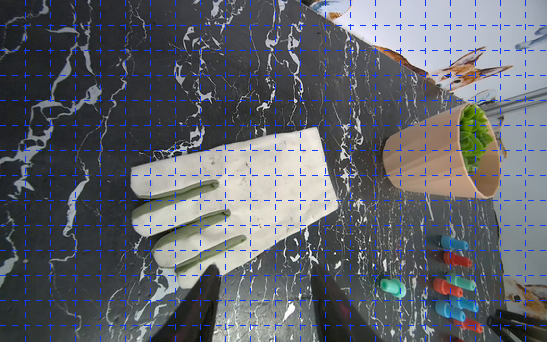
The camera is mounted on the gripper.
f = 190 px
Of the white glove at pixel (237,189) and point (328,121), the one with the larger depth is point (328,121).
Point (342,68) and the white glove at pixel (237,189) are 29.7 cm apart.
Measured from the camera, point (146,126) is 21.0 cm away.
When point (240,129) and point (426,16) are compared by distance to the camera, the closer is point (240,129).
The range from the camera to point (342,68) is 36.1 cm.
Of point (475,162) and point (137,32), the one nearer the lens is point (137,32).
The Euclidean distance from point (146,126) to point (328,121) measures 26.9 cm.
